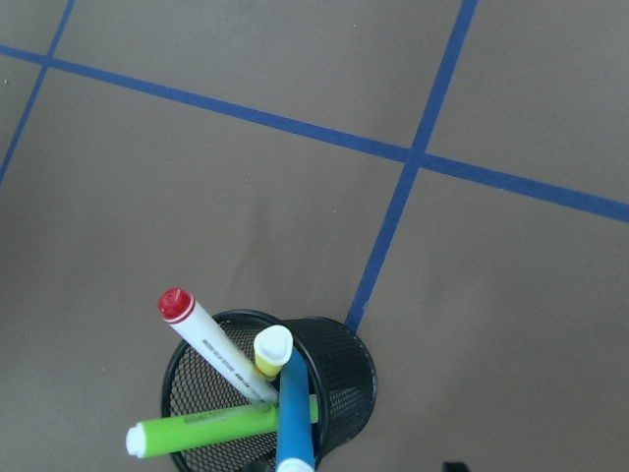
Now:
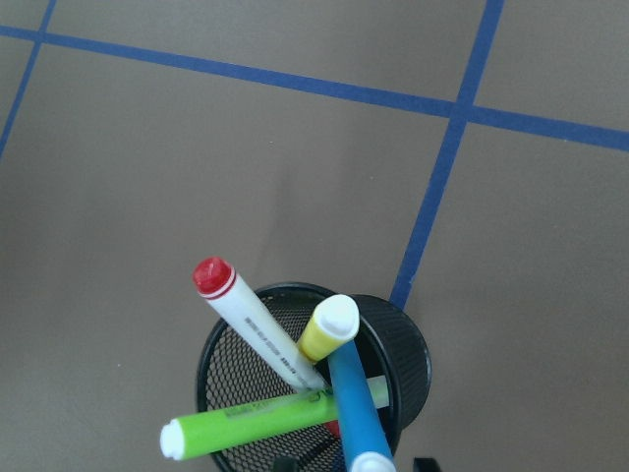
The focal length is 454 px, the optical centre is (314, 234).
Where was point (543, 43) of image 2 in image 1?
[488, 102]
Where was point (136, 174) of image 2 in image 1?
[127, 195]
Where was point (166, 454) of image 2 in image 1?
[130, 453]
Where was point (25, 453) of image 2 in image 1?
[14, 447]
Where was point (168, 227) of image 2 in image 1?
[154, 246]
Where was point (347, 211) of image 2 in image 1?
[312, 241]
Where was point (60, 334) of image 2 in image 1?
[51, 339]
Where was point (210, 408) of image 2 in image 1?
[173, 414]
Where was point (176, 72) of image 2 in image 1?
[168, 103]
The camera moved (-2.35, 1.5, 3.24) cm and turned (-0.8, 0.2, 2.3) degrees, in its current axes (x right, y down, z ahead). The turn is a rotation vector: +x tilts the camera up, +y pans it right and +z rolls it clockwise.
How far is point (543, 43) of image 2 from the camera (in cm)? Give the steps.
Same point in image 1: (488, 102)
Lens distortion: small
Without the rotation = (488, 102) rotated by (0.8, -0.2, -2.3) degrees = (481, 88)
Parallax in x = 481 - 543 = -62 px
Pixels from centre = 481 - 314 = 167 px
Depth = (focal length * move right - pixels from centre * move ahead) / parallax = (454 * (-2.35) - 167 * 3.24) / (-62) = (-1066.9 - 541.08) / (-62) = -1607.98 / (-62) = 25.9 cm
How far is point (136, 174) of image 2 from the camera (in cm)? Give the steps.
Same point in image 1: (127, 195)
Lens distortion: small
Without the rotation = (127, 195) rotated by (0.8, -0.2, -2.3) degrees = (123, 196)
Parallax in y = 196 - 174 = 22 px
Pixels from centre = 196 - 234 = -38 px
Depth = (focal length * move down - pixels from centre * move ahead) / parallax = (454 * 1.5 - (-38) * 3.24) / 22 = (681 - (-123.12)) / 22 = 804.12 / 22 = 36.6 cm
